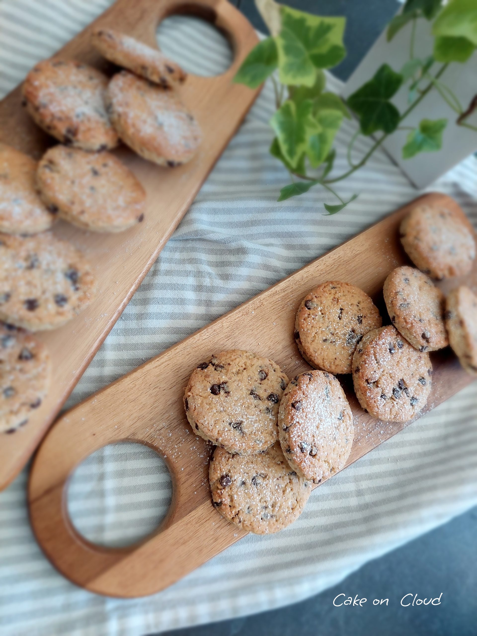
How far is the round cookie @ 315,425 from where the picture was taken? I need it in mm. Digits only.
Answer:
284
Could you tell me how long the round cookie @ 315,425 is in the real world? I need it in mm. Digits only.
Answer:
64
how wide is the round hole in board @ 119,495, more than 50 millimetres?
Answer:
yes
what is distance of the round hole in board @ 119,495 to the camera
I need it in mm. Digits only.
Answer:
296
